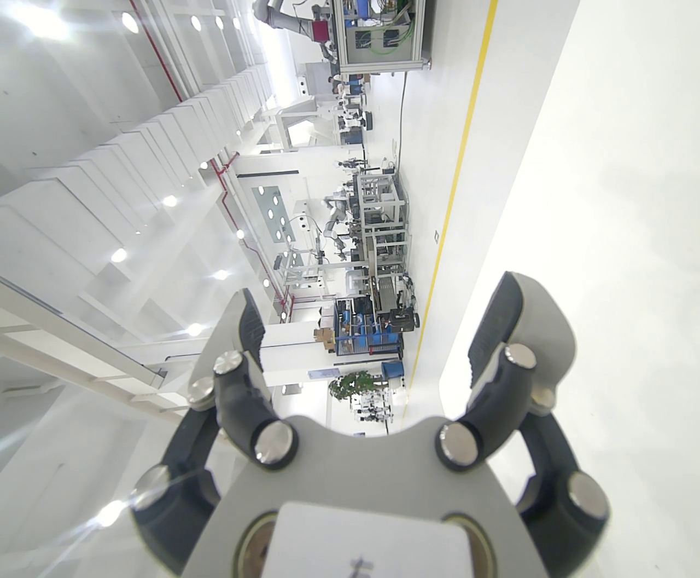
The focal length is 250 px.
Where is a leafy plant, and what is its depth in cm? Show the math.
Pixel: (351, 386)
Endpoints: (331, 396), (371, 375)
Size in pixels = √((371 − 331)² + (396 − 375)²) = 45 px
Physical size ≈ 111.0 cm
Depth = focal length × physical size / size in pixels = 250 × 111.0 / 45 = 616.7 cm
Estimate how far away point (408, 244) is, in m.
4.507
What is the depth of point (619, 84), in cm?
20.4
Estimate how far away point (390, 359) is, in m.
5.874
